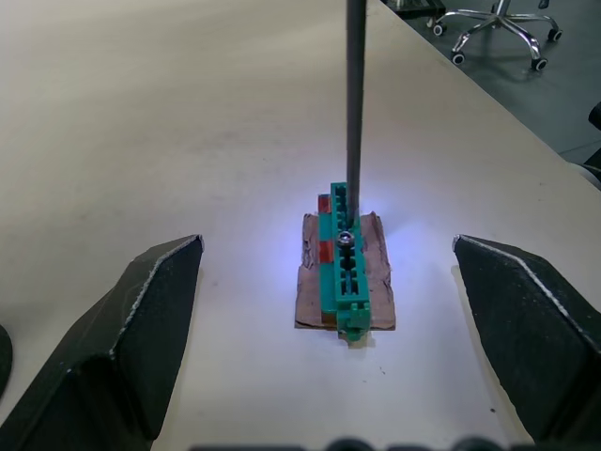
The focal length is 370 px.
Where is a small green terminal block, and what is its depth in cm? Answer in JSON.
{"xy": [343, 279], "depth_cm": 9.7}
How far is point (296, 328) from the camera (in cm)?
10.3
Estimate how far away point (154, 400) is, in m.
0.072
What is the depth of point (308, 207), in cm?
13.3
